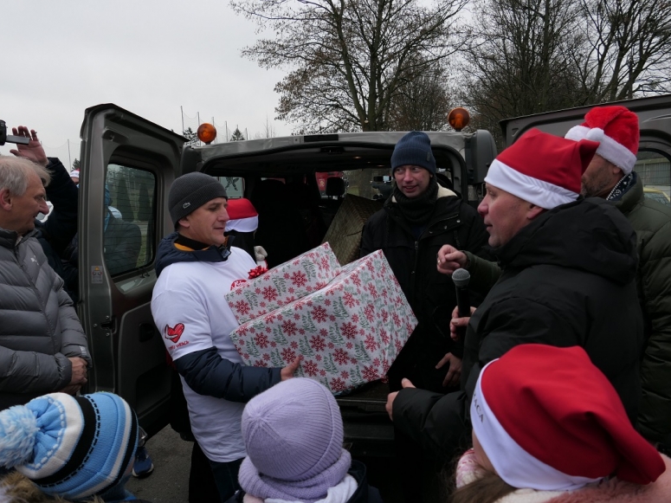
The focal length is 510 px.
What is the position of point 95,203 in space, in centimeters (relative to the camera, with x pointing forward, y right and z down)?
(259, -122, -25)

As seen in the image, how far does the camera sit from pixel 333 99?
56.6ft

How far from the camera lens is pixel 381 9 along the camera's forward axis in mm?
16347

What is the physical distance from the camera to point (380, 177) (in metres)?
6.86

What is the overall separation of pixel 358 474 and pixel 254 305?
798mm

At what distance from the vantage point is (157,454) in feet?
13.5

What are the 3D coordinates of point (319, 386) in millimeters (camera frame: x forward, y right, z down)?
(1524, -47, 400)

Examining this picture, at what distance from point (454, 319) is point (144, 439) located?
60.1 inches

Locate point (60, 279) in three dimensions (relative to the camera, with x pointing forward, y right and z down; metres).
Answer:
(2.59, -1.41, 0.14)

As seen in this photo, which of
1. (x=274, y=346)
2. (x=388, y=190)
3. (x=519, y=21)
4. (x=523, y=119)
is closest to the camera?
(x=274, y=346)

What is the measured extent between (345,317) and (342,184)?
4414 millimetres

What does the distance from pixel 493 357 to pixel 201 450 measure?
191cm

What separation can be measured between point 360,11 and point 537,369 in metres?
17.2

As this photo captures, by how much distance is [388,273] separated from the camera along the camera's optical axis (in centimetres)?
237

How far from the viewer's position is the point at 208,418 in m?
2.24

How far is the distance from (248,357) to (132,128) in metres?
1.62

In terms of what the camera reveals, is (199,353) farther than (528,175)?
Yes

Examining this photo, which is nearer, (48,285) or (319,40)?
(48,285)

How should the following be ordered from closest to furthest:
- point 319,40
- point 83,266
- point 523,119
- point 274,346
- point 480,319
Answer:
1. point 480,319
2. point 274,346
3. point 83,266
4. point 523,119
5. point 319,40

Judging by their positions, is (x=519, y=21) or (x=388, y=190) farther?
(x=519, y=21)

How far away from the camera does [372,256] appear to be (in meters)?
2.28

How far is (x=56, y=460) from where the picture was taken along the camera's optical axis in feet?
4.17

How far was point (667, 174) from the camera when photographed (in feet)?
9.56
